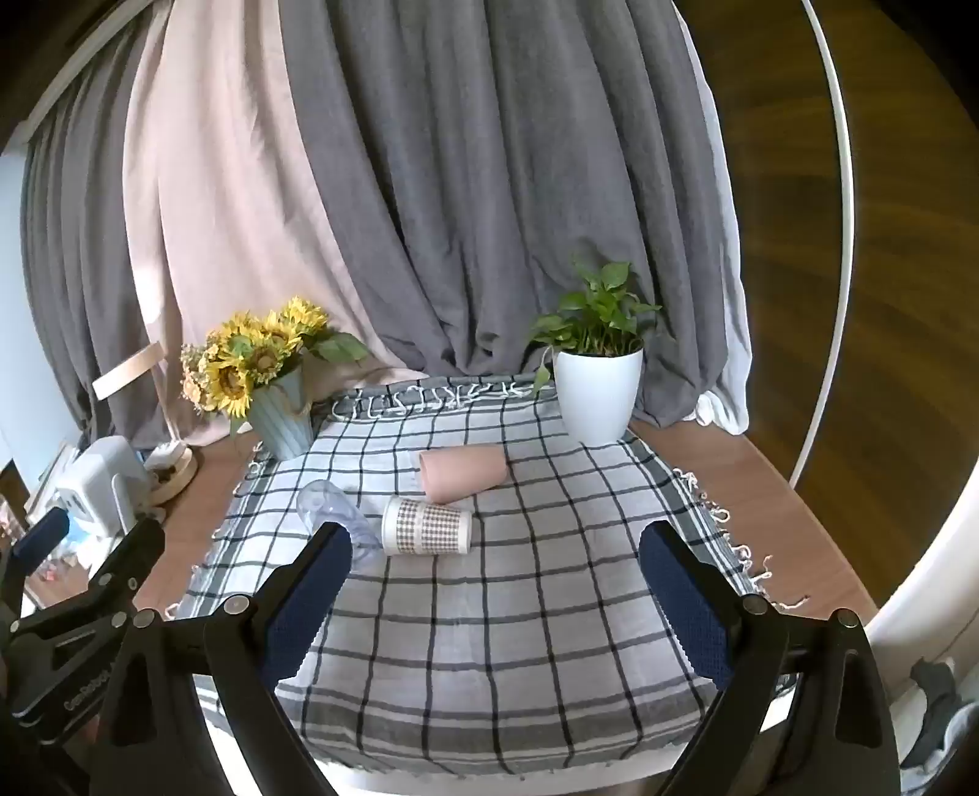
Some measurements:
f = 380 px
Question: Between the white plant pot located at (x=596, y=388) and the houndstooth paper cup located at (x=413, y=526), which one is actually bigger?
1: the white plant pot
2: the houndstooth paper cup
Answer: 1

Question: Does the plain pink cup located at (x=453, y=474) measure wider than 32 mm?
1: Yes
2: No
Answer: 1

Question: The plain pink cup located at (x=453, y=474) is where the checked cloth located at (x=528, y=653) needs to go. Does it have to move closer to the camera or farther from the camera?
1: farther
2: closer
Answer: 1

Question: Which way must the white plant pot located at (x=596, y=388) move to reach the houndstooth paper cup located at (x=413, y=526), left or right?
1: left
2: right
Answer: 1

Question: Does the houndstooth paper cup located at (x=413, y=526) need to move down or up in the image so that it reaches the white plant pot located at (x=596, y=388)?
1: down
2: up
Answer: 2

